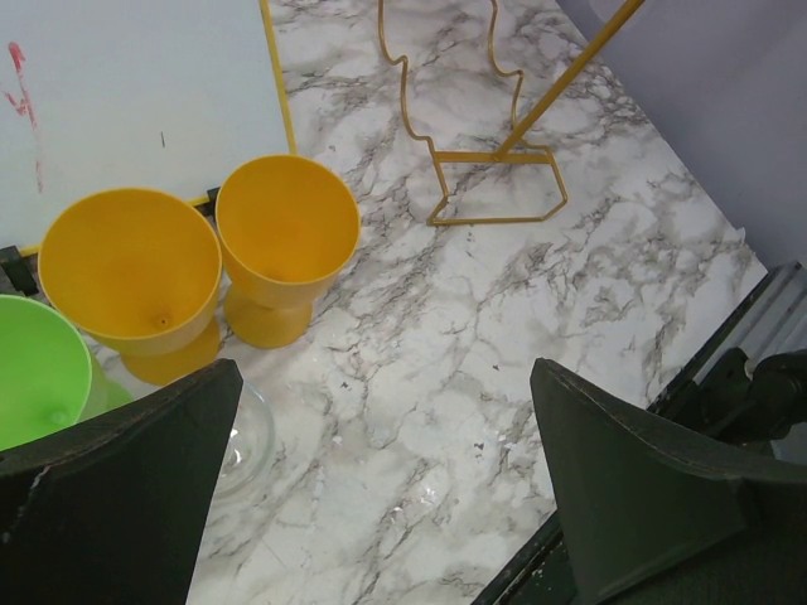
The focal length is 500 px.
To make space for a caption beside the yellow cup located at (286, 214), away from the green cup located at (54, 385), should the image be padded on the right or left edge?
right
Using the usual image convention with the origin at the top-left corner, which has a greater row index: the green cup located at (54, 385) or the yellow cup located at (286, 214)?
the green cup
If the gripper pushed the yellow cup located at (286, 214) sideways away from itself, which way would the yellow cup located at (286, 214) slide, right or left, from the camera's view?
left
